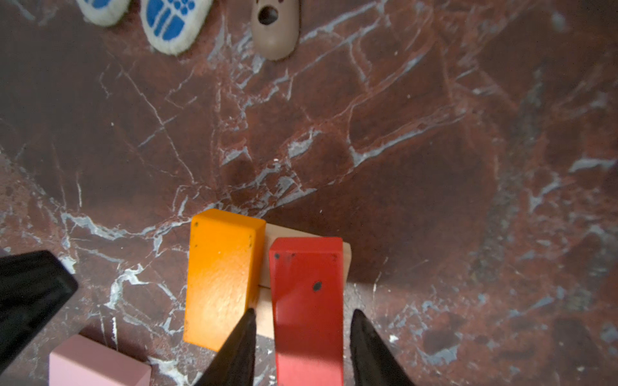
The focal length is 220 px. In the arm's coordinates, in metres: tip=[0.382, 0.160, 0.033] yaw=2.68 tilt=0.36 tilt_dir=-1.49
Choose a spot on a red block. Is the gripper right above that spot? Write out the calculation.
Red block: pixel (307, 301)
Spot straight below the gripper: (298, 319)
Error right in the image: about 0.004 m
Error up in the image: about 0.012 m
Image right, in the arm's axes = (cos(yaw), sin(yaw)) = (cos(2.68), sin(2.68)) = (-0.895, 0.445)
Image up, in the arm's axes = (-sin(yaw), cos(yaw)) = (-0.445, -0.895)
Move = error right * image right + error up * image up = 0.004 * (-0.895, 0.445) + 0.012 * (-0.445, -0.895) = (-0.009, -0.009) m
Goal = tip + move = (0.382, 0.160) + (-0.009, -0.009) = (0.373, 0.151) m
Length of the move = sqrt((-0.009)^2 + (-0.009)^2) = 0.013 m
Lined up (within 0.02 m)? 0.013 < 0.02, so yes
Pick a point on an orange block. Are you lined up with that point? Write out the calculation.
Orange block: pixel (220, 277)
Spot straight below the gripper: (298, 319)
Error right in the image: about -0.032 m
Error up in the image: about 0.018 m
Image right, in the arm's axes = (cos(yaw), sin(yaw)) = (cos(2.68), sin(2.68)) = (-0.895, 0.445)
Image up, in the arm's axes = (-sin(yaw), cos(yaw)) = (-0.445, -0.895)
Move = error right * image right + error up * image up = -0.032 * (-0.895, 0.445) + 0.018 * (-0.445, -0.895) = (0.021, -0.030) m
Goal = tip + move = (0.382, 0.160) + (0.021, -0.030) = (0.403, 0.130) m
Length of the move = sqrt(0.021^2 + (-0.030)^2) = 0.037 m
Lined up (within 0.02 m)? 0.037 >= 0.02, so no
